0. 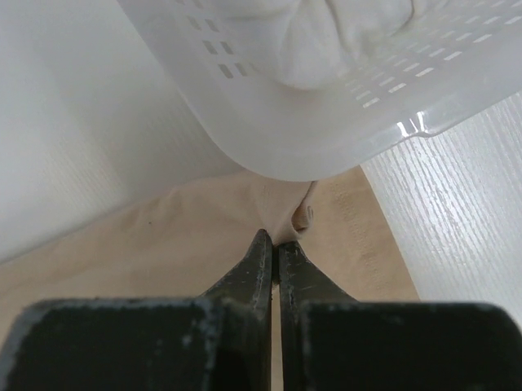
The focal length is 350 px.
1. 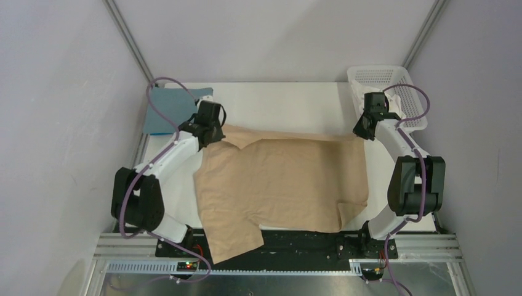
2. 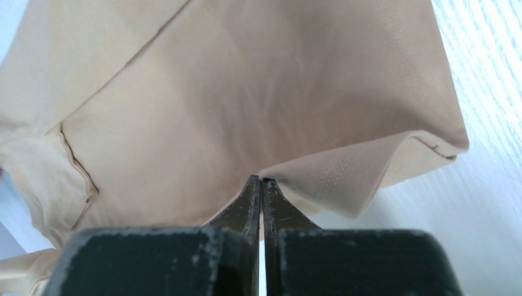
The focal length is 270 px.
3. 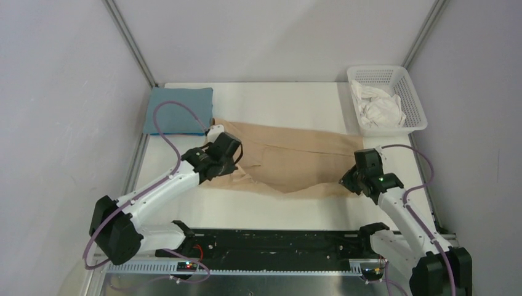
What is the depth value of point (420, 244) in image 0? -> 230 mm.
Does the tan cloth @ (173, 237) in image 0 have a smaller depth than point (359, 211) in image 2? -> Nope.
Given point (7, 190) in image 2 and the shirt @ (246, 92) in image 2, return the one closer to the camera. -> The shirt @ (246, 92) in image 2.
